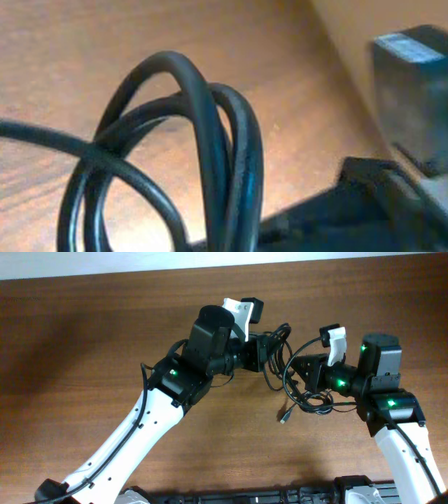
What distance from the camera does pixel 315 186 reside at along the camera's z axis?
25.70 inches

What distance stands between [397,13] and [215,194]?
754 mm

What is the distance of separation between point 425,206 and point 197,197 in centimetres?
35.2

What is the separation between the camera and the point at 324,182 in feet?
2.19

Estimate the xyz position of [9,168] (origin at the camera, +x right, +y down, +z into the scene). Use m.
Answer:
(-0.172, 0.034, 0.383)

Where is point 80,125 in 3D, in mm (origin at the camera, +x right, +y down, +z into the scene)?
(-132, -1, 439)

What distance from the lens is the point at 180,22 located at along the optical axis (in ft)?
1.90

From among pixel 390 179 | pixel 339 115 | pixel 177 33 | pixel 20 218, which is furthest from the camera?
pixel 339 115

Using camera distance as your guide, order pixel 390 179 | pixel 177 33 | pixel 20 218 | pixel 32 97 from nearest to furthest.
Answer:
1. pixel 390 179
2. pixel 20 218
3. pixel 32 97
4. pixel 177 33

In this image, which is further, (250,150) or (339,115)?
(339,115)

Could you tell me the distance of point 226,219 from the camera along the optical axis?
0.09 metres

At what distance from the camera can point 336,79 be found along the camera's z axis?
0.79 meters

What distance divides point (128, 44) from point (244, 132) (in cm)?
43.0

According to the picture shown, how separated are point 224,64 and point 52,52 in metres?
0.23

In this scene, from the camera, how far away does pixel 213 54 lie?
0.60 meters

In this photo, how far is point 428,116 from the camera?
14.2 cm

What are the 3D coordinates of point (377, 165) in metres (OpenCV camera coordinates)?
(0.067, 0.017, 0.203)

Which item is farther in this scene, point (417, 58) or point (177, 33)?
point (177, 33)

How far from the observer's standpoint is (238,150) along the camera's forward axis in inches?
3.95

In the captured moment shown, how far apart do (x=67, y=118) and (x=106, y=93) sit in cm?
5.3

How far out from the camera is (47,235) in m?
0.39

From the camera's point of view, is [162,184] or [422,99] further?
[162,184]

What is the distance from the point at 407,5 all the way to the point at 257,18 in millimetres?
258
